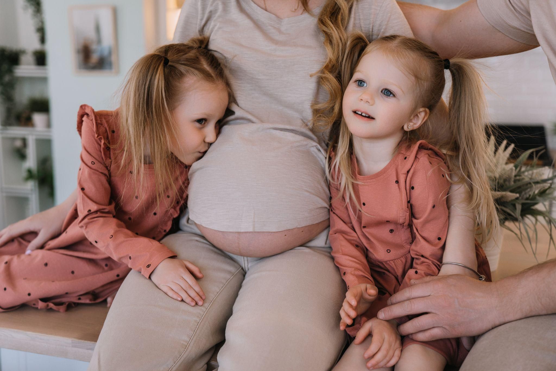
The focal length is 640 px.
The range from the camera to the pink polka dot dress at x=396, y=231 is 100.3 cm.
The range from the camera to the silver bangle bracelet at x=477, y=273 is 95.7 cm.
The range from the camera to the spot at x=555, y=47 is 91.2 cm.
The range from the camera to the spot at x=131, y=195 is 108.7 cm.
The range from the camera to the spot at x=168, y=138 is 104.9 cm.
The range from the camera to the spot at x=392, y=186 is 99.5 cm.
